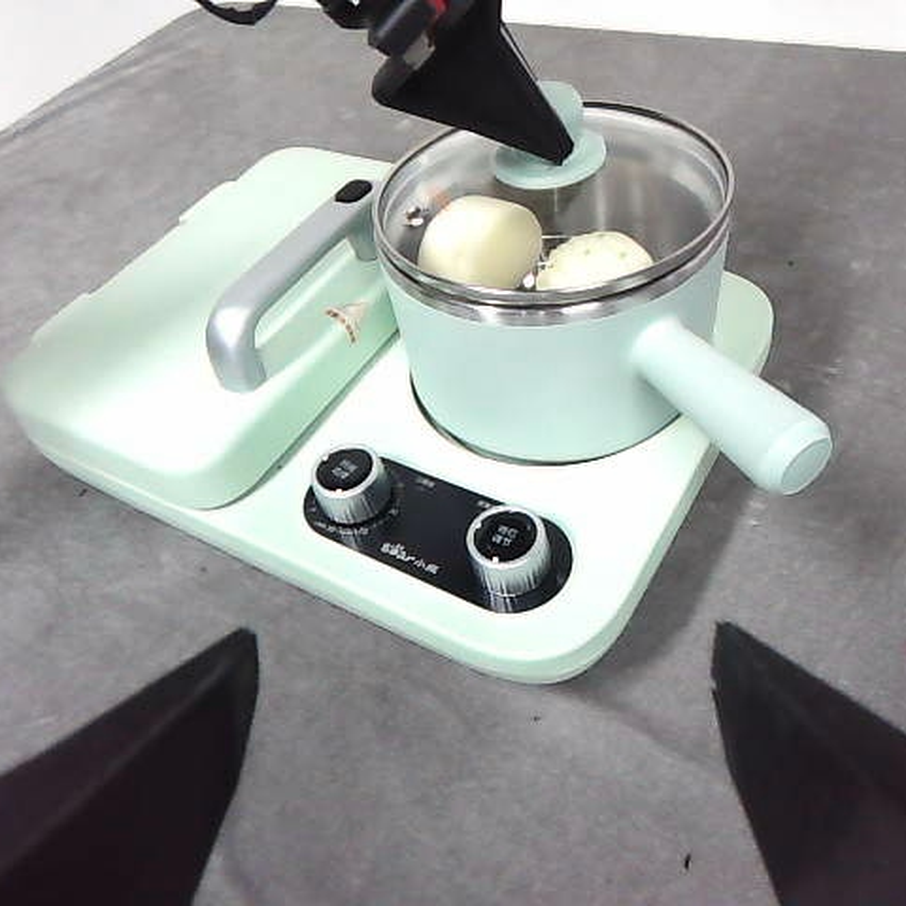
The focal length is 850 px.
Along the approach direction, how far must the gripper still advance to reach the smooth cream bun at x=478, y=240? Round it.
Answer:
about 31 cm
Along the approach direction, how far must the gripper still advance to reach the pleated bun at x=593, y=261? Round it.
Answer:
about 29 cm
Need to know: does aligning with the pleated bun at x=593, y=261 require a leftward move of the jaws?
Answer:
no
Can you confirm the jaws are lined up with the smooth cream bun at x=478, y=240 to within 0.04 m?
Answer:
yes
